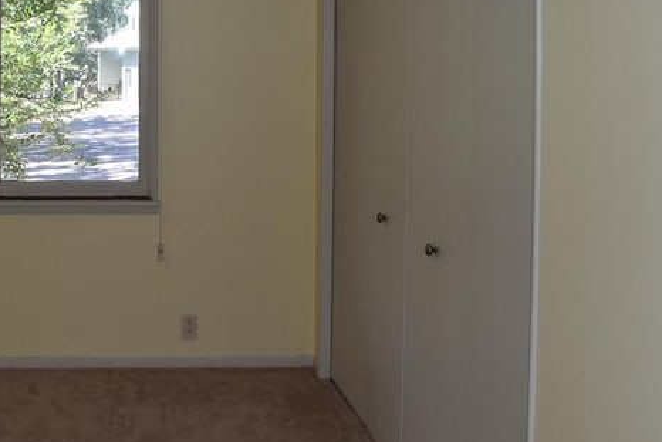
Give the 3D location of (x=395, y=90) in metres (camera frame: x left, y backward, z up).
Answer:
(-0.22, -2.92, 0.44)

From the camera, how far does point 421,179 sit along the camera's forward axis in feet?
8.82

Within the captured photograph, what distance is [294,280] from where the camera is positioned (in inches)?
161

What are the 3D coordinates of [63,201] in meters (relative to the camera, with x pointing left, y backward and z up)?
(1.24, -3.97, 0.09)

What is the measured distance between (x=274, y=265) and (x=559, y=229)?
232 cm

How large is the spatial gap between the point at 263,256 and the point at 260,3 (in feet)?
3.85

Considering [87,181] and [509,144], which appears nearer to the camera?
[509,144]

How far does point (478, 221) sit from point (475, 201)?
2.2 inches

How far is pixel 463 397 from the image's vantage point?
7.89 ft

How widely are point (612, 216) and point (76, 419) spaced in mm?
2382

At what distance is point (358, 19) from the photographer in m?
3.40

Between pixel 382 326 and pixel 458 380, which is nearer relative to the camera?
pixel 458 380

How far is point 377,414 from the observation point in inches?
125

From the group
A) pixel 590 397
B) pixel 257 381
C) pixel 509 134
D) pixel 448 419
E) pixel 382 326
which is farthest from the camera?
pixel 257 381

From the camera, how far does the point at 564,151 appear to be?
1860 millimetres

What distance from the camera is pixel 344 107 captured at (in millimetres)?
3620

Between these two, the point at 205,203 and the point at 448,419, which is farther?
the point at 205,203

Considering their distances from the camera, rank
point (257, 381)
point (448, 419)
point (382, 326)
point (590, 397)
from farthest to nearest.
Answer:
point (257, 381) > point (382, 326) > point (448, 419) > point (590, 397)

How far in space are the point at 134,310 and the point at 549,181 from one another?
8.46ft

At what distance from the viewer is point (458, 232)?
243cm

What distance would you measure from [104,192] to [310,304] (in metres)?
1.11

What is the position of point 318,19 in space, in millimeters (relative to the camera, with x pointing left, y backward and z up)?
(55, -3908, 914)

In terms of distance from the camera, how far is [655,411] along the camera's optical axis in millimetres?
1607
